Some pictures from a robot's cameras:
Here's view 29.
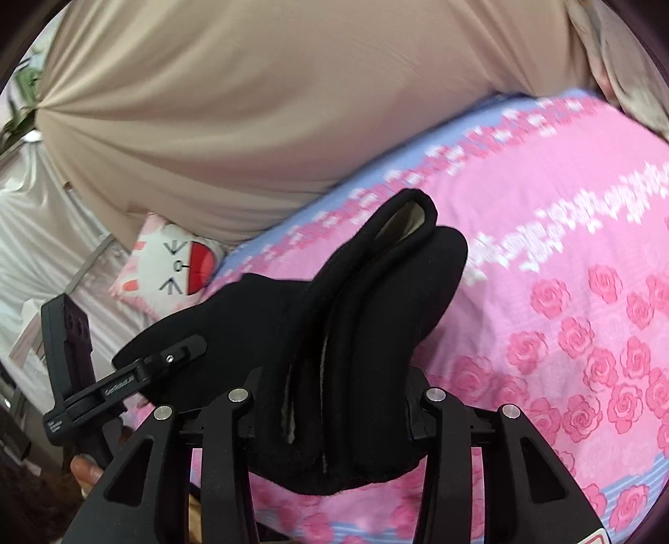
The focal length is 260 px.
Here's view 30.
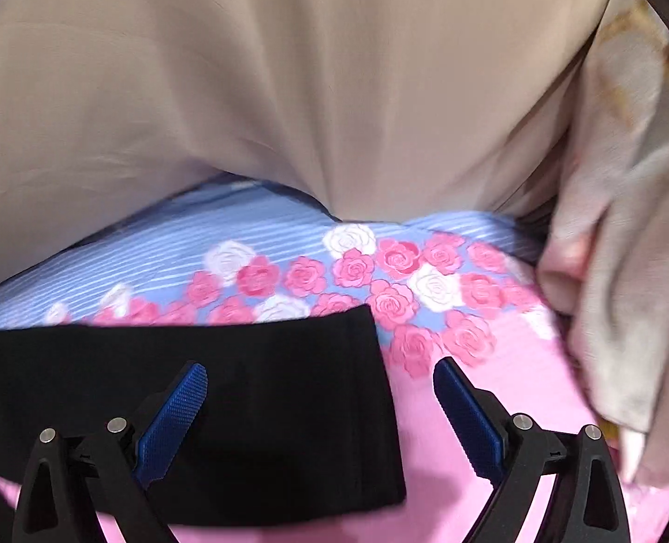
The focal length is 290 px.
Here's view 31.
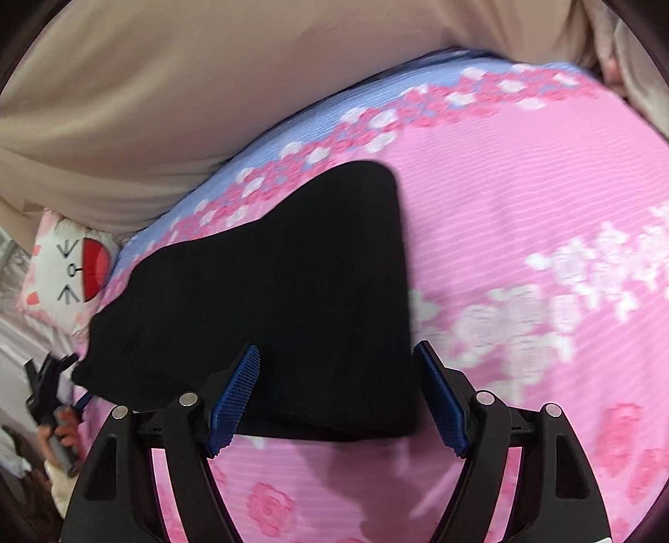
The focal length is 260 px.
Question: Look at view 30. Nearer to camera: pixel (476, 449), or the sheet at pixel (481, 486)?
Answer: Pixel (476, 449) sits closer.

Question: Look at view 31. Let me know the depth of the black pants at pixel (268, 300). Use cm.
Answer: Close to 17.4 cm.

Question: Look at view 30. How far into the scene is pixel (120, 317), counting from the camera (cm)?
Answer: Roughly 17.9 cm.

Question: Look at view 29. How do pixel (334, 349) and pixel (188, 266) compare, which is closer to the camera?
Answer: Looks like pixel (334, 349).

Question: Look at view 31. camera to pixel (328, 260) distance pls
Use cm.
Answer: 16.3 cm.

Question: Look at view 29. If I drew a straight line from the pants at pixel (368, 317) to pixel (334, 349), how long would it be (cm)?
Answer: I'd say 1.8 cm.

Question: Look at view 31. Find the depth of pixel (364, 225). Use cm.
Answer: Close to 16.3 cm.

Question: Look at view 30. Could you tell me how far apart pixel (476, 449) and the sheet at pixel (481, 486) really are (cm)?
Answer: 8.6 cm

